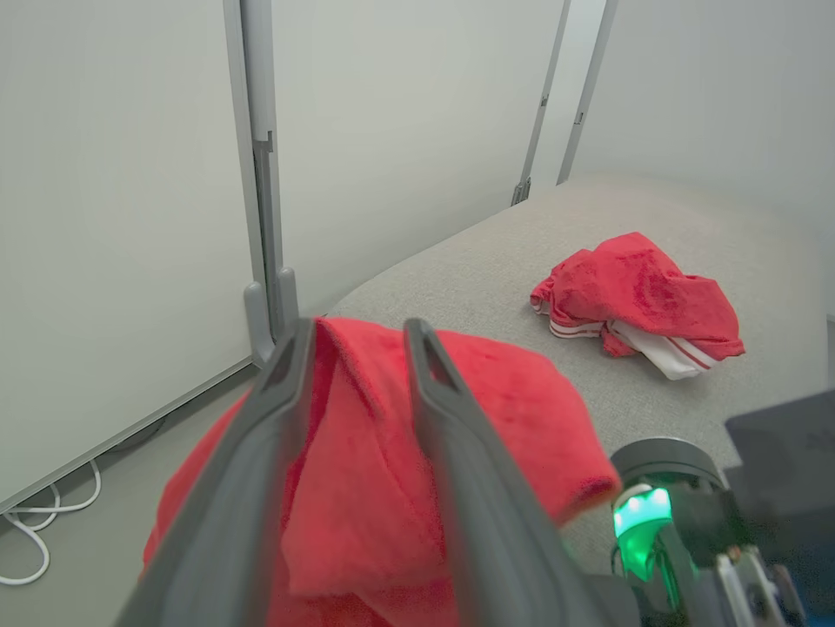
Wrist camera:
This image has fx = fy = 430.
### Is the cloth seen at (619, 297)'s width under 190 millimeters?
yes

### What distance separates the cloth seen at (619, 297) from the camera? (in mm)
431 millimeters

